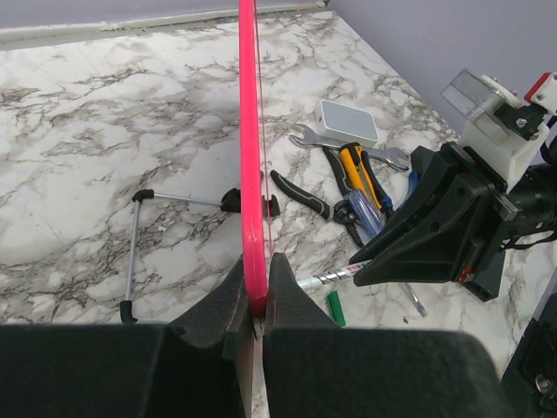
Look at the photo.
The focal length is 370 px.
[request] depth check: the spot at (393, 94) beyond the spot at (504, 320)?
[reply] Yes
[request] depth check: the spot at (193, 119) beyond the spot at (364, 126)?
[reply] No
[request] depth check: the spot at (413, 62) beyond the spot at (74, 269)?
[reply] Yes
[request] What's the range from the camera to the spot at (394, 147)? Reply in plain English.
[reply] 65.4 cm from the camera.
